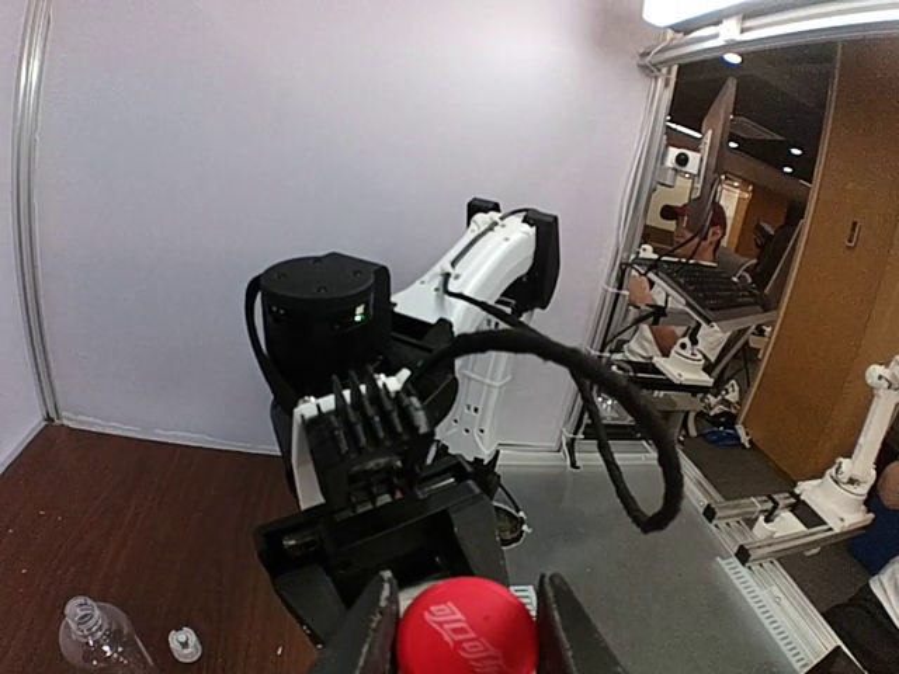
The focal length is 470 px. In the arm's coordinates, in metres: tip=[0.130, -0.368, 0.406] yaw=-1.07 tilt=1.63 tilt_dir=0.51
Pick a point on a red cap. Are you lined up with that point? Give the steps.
Red cap: at (467, 625)
Going straight down, the gripper lands: below the image
Gap right in the image: about -0.002 m
Gap up in the image: about -0.016 m (measured in the arm's xy plane; from this camera angle, the point appears above the landing spot)
Image right, in the arm's axes = (cos(yaw), sin(yaw)) = (cos(-1.07), sin(-1.07)) = (0.480, -0.877)
Image up, in the arm's axes = (-sin(yaw), cos(yaw)) = (0.877, 0.480)
Move = gap right * image right + gap up * image up = -0.002 * (0.480, -0.877) + (-0.016) * (0.877, 0.480) = (-0.015, -0.006) m
New position = tip + move = (0.130, -0.368) + (-0.015, -0.006) = (0.115, -0.374) m
Length of the move = sqrt((-0.015)^2 + (-0.006)^2) = 0.016 m
Lined up (within 0.02 m)? 0.016 < 0.02, so yes
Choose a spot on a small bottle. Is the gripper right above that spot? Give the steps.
Small bottle: at (99, 639)
Going straight down, the gripper lands: below the image
Gap right in the image: about -0.240 m
Gap up in the image: about 0.070 m
Image right, in the arm's axes = (cos(yaw), sin(yaw)) = (cos(-1.07), sin(-1.07)) = (0.480, -0.877)
Image up, in the arm's axes = (-sin(yaw), cos(yaw)) = (0.877, 0.480)
Move = gap right * image right + gap up * image up = -0.240 * (0.480, -0.877) + 0.070 * (0.877, 0.480) = (-0.054, 0.244) m
New position = tip + move = (0.130, -0.368) + (-0.054, 0.244) = (0.076, -0.124) m
Length of the move = sqrt((-0.054)^2 + 0.244^2) = 0.250 m
Lined up (within 0.02 m)? 0.250 >= 0.02, so no
